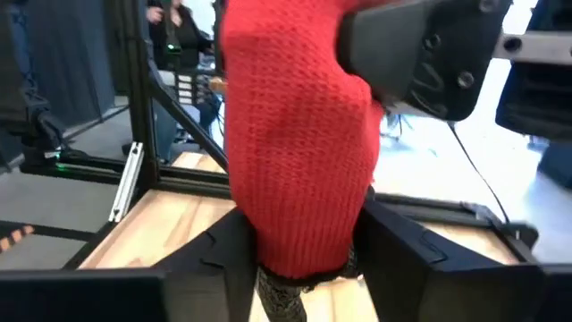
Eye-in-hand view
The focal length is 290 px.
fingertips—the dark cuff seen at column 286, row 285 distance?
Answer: Distance is 30 millimeters.
